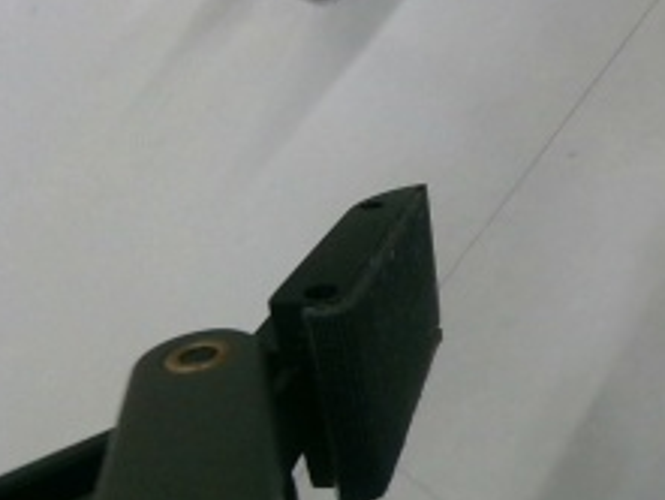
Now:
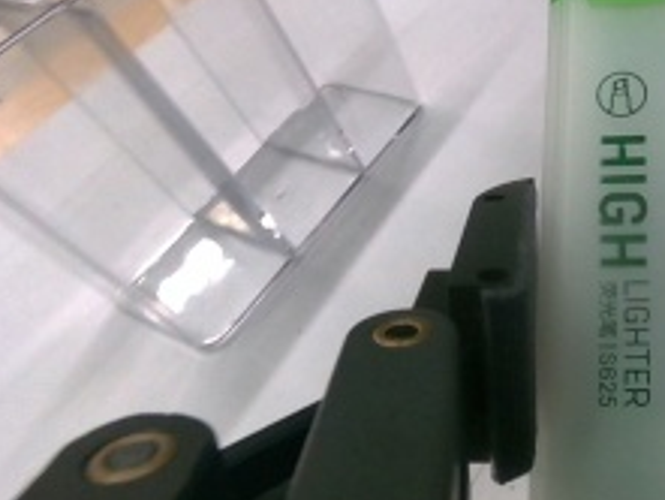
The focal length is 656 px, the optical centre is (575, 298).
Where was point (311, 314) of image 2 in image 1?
out of view
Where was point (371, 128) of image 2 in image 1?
out of view
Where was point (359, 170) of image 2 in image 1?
out of view
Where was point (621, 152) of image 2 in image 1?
out of view
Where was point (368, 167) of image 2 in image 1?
out of view
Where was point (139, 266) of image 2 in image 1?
out of view
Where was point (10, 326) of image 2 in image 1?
out of view
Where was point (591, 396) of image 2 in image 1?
out of view
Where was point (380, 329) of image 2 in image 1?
on the gripper
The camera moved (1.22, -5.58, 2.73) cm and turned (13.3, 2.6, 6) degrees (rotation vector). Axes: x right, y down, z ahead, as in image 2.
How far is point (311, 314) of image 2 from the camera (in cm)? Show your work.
In image 1: out of view, so can't triangulate
Estimated depth ≈ 21.5 cm
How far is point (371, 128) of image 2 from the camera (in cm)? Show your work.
In image 1: out of view, so can't triangulate
Estimated depth ≈ 24.4 cm
